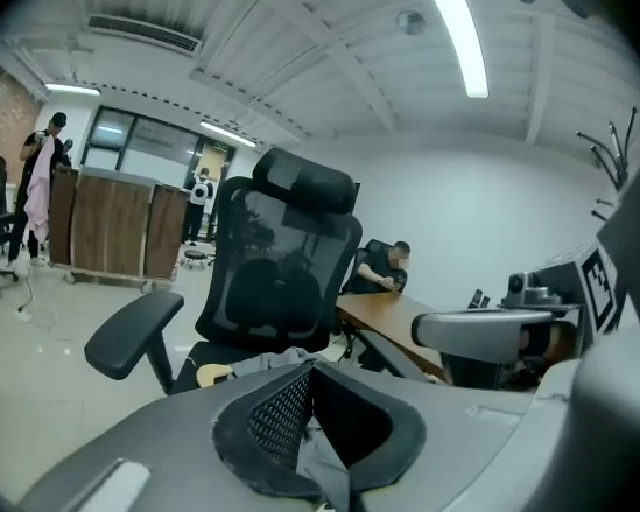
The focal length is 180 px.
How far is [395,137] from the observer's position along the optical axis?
200.2cm

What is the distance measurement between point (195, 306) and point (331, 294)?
1619 millimetres

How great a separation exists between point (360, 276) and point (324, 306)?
43.90 inches

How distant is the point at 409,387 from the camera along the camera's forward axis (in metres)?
0.062

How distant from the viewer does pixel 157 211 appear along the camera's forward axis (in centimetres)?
110.8

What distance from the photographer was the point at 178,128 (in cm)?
265.0

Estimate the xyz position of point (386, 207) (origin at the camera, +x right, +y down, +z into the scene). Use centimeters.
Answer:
(78.1, -57.8, 200.2)

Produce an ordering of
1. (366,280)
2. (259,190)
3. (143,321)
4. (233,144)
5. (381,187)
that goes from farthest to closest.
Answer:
1. (233,144)
2. (381,187)
3. (366,280)
4. (259,190)
5. (143,321)

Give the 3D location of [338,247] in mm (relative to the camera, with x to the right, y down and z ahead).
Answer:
(65, -29, 615)

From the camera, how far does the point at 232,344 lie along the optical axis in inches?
19.46

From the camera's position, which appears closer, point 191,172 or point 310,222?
point 310,222

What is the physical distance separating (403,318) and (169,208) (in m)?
1.882

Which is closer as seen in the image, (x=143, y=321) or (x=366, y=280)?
(x=143, y=321)

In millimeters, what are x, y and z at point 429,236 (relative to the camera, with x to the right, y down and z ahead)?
(1121, -214, 1674)

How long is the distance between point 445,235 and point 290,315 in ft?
5.690

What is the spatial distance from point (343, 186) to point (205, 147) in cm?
427.9

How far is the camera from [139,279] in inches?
42.81

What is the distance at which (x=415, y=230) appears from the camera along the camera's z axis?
5.807 ft

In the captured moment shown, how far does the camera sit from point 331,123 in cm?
246.8

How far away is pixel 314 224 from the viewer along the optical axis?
0.582m

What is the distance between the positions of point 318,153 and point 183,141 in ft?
9.791

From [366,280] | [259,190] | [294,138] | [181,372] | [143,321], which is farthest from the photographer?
[294,138]

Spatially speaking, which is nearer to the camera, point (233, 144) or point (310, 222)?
point (310, 222)
